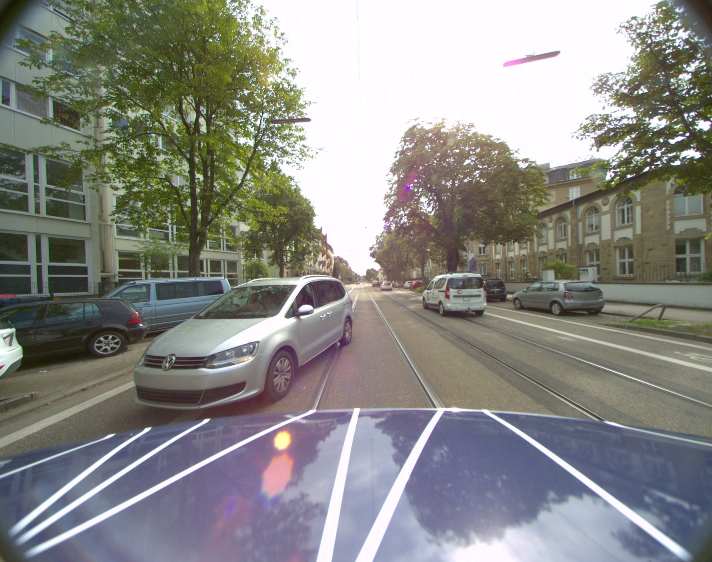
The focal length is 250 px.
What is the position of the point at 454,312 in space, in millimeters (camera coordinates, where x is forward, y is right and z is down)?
(8849, 3441, 1015)

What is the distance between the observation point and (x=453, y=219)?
80.6 feet

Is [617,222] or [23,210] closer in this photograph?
[23,210]

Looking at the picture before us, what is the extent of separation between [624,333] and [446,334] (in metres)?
5.24

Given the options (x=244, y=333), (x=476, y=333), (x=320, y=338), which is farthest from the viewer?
(x=476, y=333)

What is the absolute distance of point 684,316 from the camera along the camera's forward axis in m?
8.91

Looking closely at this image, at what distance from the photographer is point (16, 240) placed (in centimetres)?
1291

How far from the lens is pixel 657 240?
1600cm

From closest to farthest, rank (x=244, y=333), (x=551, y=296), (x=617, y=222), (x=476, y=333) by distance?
(x=244, y=333)
(x=476, y=333)
(x=551, y=296)
(x=617, y=222)

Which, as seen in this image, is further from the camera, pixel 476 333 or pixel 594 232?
pixel 594 232

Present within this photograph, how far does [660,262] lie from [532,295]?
481 inches

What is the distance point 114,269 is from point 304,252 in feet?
49.7

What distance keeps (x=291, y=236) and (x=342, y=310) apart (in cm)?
2182

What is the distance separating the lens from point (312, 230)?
74.5 ft

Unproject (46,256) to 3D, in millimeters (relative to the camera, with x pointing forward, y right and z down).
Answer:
(11730, -14606, -1268)

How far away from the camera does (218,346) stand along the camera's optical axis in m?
3.10

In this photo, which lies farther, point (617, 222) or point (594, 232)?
point (594, 232)

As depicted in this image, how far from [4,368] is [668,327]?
49.9 feet

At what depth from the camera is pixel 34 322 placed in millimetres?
5300

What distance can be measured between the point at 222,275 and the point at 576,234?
116ft

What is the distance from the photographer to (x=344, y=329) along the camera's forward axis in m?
6.08

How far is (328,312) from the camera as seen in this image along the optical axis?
17.0 feet

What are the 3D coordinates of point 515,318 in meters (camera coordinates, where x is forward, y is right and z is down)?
(10.48, 6.61, 1.44)
